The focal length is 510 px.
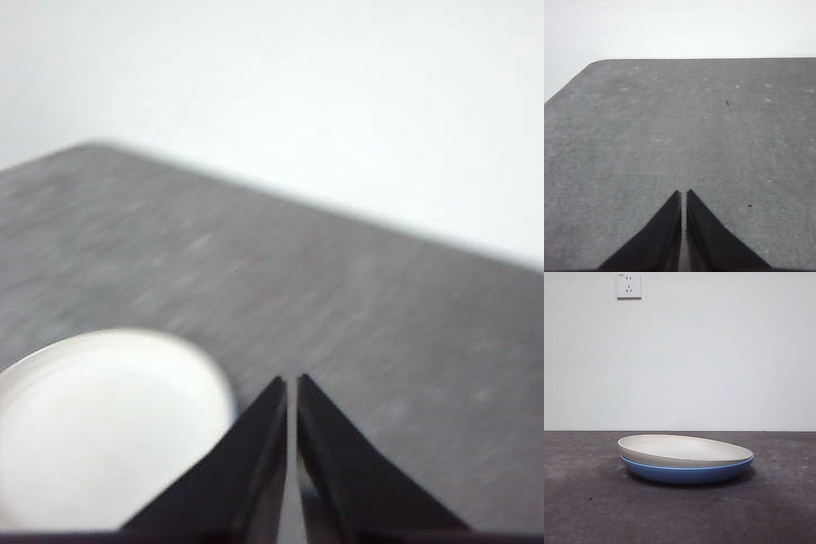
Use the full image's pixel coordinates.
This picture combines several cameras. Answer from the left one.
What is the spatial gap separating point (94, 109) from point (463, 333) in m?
0.78

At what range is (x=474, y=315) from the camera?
23.39 inches

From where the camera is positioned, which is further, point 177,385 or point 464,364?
point 464,364

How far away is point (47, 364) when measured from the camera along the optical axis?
0.50 m

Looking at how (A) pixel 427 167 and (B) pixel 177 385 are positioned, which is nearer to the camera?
(B) pixel 177 385

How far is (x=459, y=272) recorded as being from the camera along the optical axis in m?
0.67

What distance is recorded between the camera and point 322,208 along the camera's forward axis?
2.695 ft

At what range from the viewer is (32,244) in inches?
27.64

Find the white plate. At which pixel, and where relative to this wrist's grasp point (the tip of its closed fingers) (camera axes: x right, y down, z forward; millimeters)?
[88, 425], offset (-161, 102, 320)

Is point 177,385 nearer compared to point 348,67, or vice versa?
point 177,385

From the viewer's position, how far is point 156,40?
834mm

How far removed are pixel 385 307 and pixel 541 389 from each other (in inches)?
7.22

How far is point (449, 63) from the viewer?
2.051 ft

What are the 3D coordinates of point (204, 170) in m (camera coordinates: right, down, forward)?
(-0.120, -0.181, 0.915)

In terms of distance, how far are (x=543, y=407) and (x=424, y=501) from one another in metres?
0.48

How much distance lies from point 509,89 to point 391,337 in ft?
1.08

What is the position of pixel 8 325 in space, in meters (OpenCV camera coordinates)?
(-0.283, 0.058, 0.562)

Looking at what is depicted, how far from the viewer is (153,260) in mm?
677
